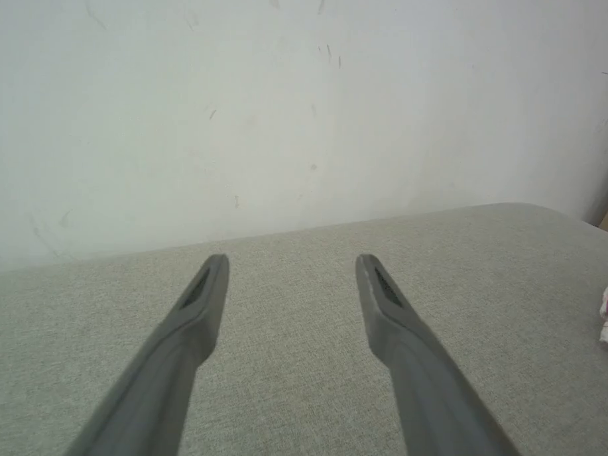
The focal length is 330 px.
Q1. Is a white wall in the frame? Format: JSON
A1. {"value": true}

